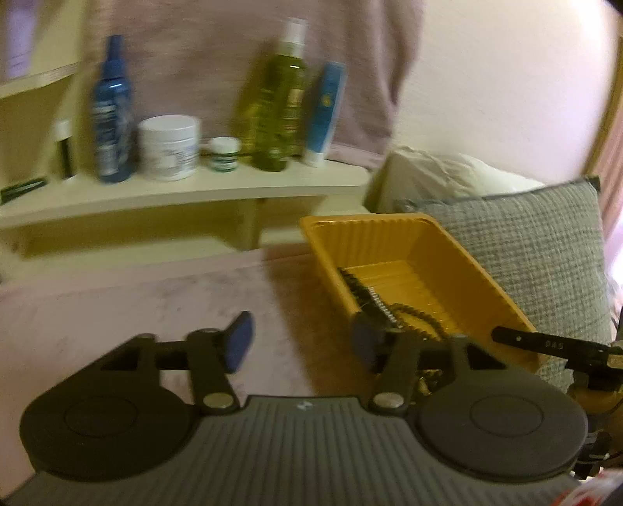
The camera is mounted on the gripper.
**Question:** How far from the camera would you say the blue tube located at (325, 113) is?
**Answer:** 0.329 metres

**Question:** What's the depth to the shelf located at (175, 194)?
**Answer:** 0.259 metres

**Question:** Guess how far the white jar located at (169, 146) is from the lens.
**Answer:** 0.246 metres

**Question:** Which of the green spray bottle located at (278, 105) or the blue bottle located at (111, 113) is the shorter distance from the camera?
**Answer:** the blue bottle

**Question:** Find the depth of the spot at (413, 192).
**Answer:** 0.487 metres

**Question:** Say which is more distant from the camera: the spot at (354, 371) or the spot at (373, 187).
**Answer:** the spot at (373, 187)

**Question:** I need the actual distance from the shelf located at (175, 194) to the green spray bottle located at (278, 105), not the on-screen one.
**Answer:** 0.143 metres

